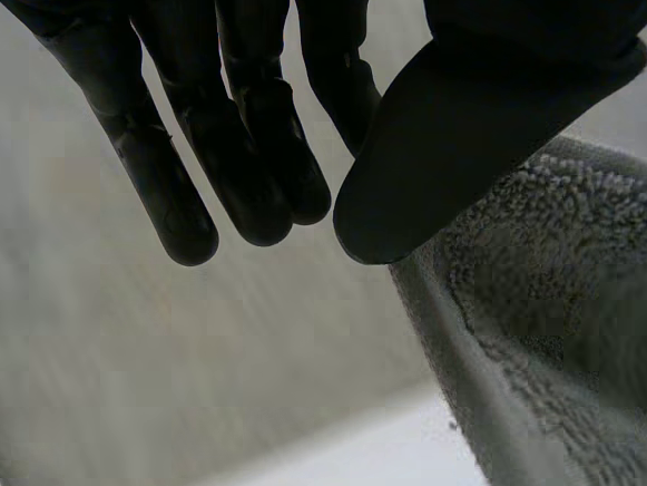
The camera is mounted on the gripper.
**Question:** How much distance separates the camera from pixel (46, 237) (cm)? No need to be exact. Say it as you would aloud.
**Answer:** Fifty-one centimetres

**Question:** In this picture, how far from the camera is pixel (68, 288) (cm)? No need to be exact. Say it as you would aloud.
**Answer:** Fifty-one centimetres

**Question:** please estimate depth for pixel (198, 318)
Report lengths in cm. No need to be exact. Say it as you would aloud.
**Answer:** Fifty-five centimetres

**Question:** What depth does the camera see pixel (10, 135) at (cm)? No need to be exact. Say it as you would aloud.
**Answer:** Fifty centimetres

**Question:** From the viewpoint of this shot, is pixel (341, 444) under 90 centimetres away? Reply YES or NO.
**Answer:** YES

